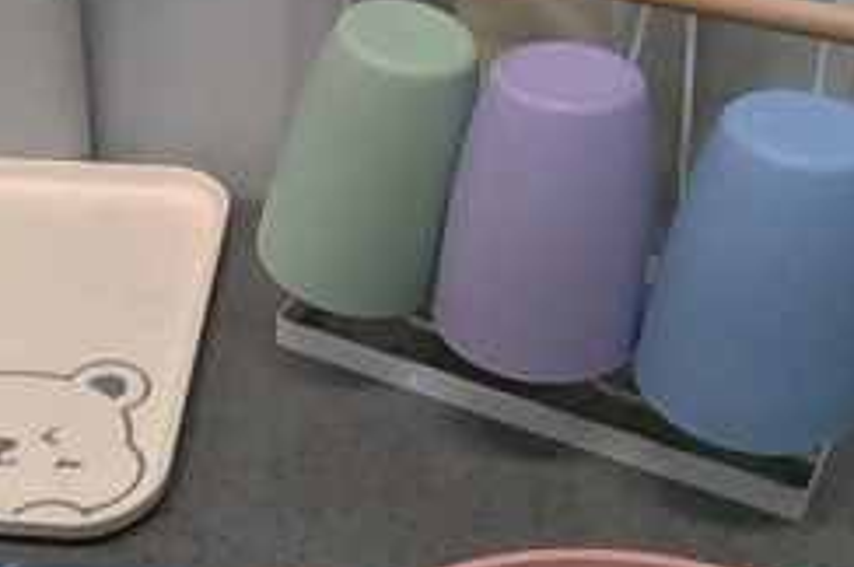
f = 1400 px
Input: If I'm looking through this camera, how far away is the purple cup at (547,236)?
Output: 47.7 centimeters
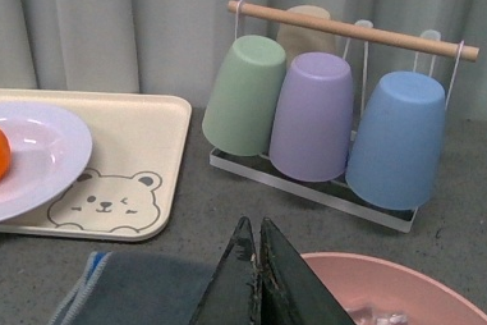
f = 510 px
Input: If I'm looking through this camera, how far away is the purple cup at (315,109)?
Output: 45.1 centimeters
